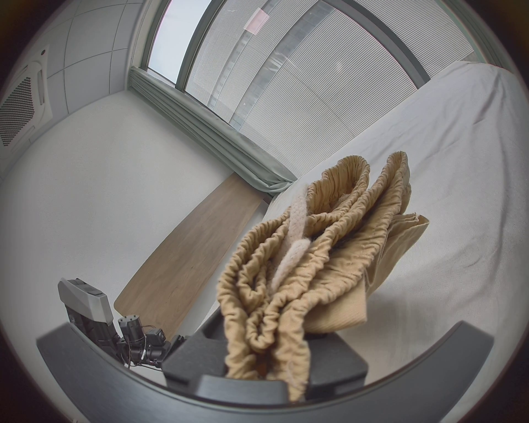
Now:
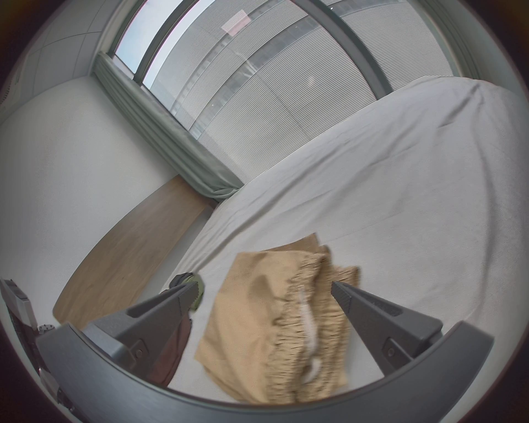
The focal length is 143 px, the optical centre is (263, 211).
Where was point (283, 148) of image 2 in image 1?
[334, 141]
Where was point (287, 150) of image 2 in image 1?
[337, 142]
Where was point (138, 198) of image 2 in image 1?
[200, 196]
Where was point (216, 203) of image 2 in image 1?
[270, 197]
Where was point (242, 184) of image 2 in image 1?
[295, 178]
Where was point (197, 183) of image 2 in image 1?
[254, 179]
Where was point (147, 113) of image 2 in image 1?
[198, 118]
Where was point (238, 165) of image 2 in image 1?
[290, 160]
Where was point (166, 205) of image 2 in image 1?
[227, 200]
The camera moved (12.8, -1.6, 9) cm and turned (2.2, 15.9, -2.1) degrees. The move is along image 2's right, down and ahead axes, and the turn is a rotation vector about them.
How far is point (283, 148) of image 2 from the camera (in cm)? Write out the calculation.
Same point in image 1: (334, 141)
Lens distortion: too large to triangulate
Estimated depth: about 104.2 cm
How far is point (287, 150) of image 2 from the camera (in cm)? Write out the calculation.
Same point in image 1: (337, 142)
Lens distortion: too large to triangulate
Estimated depth: about 104.2 cm
